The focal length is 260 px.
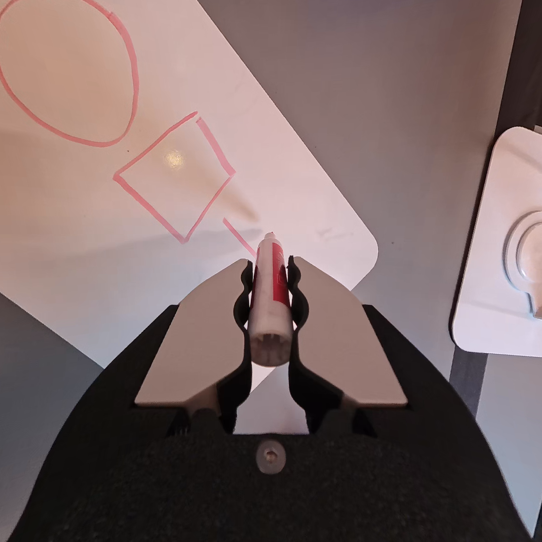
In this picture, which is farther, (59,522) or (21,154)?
(21,154)

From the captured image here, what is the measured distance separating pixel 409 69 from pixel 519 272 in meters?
0.23

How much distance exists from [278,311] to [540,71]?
14.58 inches

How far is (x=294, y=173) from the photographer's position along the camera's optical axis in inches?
8.16

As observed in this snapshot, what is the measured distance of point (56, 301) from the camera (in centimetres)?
17.7

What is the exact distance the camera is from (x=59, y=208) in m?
0.17

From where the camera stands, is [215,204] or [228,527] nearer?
[228,527]

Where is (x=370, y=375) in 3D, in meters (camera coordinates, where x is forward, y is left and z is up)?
(0.069, -0.027, -0.028)

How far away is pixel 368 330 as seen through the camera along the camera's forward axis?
8.3cm

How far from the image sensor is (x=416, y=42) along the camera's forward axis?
0.22m

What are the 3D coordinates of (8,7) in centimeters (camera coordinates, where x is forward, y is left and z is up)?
(15.7, 15.6, 15.7)

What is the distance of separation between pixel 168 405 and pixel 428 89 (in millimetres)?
303

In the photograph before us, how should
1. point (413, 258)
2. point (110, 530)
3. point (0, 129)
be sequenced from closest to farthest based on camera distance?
point (110, 530), point (0, 129), point (413, 258)

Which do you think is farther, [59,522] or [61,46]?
[61,46]

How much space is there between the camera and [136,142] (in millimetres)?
179

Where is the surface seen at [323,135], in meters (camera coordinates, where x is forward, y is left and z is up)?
(0.211, -0.043, 0.110)

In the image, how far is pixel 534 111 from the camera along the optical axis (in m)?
0.26

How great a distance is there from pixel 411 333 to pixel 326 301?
0.665ft

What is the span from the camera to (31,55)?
0.16 meters

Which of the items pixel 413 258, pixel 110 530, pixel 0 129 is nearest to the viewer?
pixel 110 530

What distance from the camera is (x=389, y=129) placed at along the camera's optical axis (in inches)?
8.79

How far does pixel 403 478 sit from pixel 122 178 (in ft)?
0.69

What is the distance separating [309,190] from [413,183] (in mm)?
102
